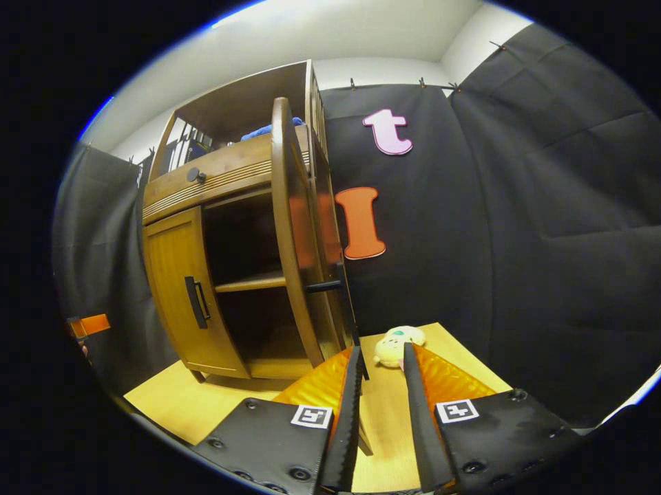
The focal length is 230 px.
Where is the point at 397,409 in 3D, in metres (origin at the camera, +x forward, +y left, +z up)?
(0.389, -0.140, -0.460)

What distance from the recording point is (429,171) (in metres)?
0.86

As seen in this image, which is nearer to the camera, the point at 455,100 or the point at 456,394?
the point at 456,394

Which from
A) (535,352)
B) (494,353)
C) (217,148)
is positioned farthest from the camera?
(217,148)

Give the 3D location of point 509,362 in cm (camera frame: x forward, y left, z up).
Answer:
(62.7, -79.3, -61.9)

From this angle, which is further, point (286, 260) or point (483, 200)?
point (483, 200)

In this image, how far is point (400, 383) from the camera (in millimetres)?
509

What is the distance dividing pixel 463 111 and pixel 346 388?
133.2 cm

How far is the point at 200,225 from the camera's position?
1.627ft

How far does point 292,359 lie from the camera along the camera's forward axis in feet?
1.97

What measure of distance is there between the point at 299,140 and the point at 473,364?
32.56 inches

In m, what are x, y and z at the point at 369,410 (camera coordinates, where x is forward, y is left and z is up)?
(0.408, -0.071, -0.467)

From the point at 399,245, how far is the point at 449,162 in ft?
1.66

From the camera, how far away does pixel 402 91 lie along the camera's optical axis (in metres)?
0.88

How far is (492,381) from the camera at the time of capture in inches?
13.23

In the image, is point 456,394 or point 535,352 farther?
point 535,352

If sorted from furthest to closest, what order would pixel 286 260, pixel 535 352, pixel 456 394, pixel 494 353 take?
1. pixel 494 353
2. pixel 535 352
3. pixel 286 260
4. pixel 456 394

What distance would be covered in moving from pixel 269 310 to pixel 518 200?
1.18m

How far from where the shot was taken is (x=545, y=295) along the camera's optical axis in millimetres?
516

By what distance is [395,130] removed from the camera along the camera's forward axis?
0.87 metres

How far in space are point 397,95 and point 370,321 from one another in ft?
4.36

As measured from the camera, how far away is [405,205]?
887mm

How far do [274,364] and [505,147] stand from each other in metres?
1.30
